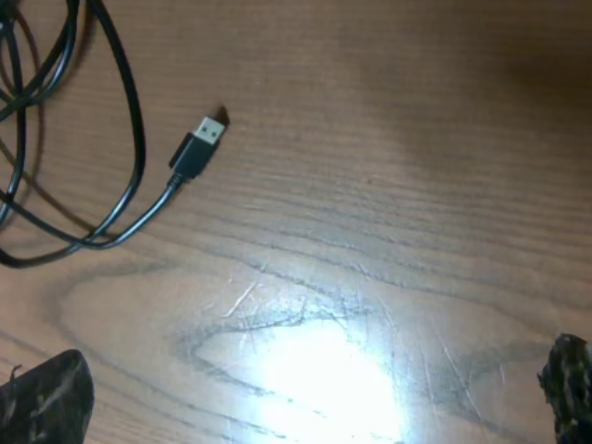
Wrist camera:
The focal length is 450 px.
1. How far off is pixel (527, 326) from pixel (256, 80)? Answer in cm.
17.3 cm
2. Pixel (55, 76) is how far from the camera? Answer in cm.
It's roughly 25.8 cm from the lens.
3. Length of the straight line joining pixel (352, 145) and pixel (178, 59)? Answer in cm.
Looks like 10.5 cm.
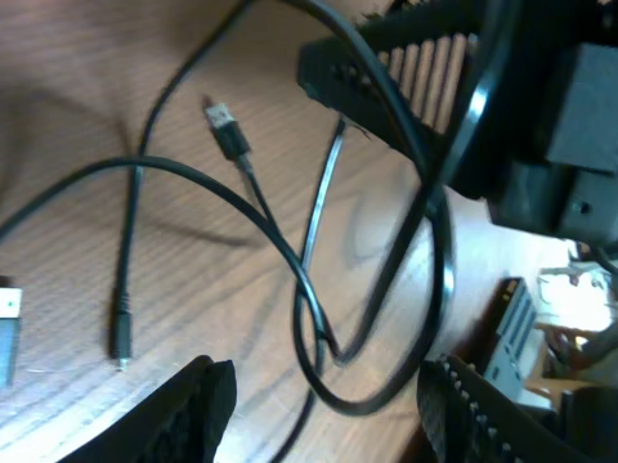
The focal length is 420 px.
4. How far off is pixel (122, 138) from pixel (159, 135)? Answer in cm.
1.9 cm
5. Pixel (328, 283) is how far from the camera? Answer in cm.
It's roughly 30.2 cm from the lens.
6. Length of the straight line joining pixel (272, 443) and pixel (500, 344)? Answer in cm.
Looks like 26.3 cm.
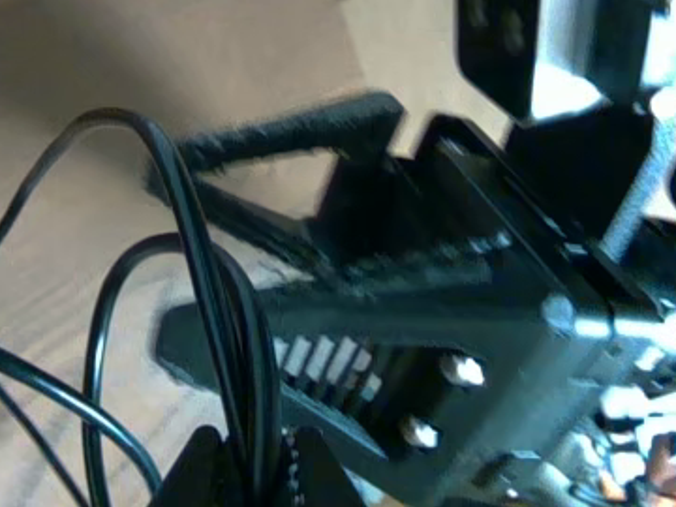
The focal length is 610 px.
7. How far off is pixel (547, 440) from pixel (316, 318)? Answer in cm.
6.7 cm
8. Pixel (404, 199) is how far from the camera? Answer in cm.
It's roughly 18.8 cm from the lens.
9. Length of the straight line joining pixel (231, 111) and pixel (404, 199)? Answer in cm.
Looks like 34.0 cm.
